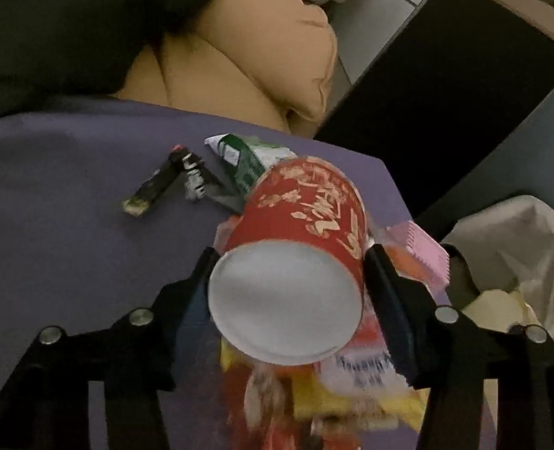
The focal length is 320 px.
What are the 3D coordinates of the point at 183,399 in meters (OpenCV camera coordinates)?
(-0.057, 0.108, 0.171)

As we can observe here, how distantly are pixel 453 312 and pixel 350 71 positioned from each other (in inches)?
103.35

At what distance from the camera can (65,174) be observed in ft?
0.683

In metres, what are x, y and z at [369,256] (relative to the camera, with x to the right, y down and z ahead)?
(0.032, 0.012, 0.111)

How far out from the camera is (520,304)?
0.336m

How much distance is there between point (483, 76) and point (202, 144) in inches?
18.69

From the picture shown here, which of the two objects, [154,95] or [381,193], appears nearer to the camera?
[154,95]

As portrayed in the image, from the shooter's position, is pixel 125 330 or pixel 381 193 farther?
pixel 381 193

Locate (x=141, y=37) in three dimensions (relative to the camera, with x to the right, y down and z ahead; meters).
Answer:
(-0.155, -0.203, 0.293)

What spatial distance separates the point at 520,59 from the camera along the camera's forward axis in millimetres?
352

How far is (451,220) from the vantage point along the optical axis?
1.718 ft

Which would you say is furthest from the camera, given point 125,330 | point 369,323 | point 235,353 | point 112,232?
point 112,232

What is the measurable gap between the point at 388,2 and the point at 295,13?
228.8 cm

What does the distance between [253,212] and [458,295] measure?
22.92 inches

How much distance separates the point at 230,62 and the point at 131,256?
0.352m

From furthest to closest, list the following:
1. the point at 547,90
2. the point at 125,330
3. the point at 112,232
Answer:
the point at 547,90 > the point at 112,232 > the point at 125,330

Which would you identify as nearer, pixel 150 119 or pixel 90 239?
pixel 90 239

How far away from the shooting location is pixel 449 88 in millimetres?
499

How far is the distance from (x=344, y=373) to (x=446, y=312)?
0.079 metres

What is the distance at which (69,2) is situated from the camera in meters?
0.194

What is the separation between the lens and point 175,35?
0.444 m

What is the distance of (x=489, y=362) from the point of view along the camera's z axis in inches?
2.51

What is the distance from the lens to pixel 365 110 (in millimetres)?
746
